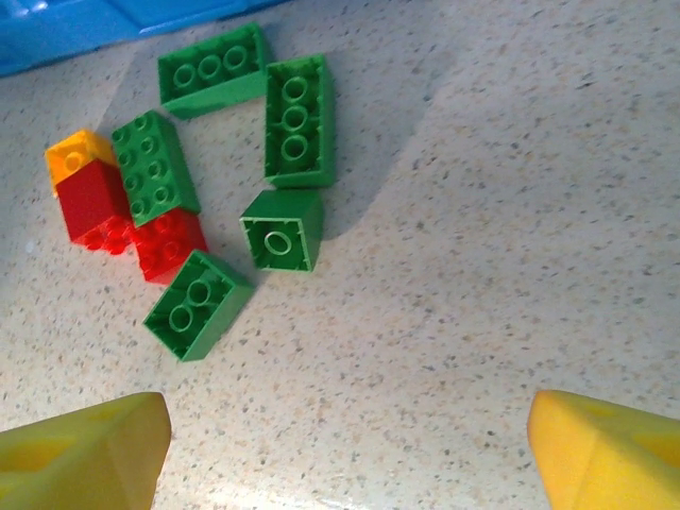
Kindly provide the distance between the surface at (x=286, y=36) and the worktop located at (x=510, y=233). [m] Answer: That's roughly 0.171 meters.
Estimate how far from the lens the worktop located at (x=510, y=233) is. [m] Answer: 0.194 meters from the camera.
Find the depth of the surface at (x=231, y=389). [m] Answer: The surface at (x=231, y=389) sits about 0.219 meters away.
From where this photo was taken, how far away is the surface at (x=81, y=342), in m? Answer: The depth is 0.249 meters.
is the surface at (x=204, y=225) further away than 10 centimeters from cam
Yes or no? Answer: Yes.
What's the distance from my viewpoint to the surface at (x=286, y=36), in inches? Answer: About 9.6 inches from the camera.
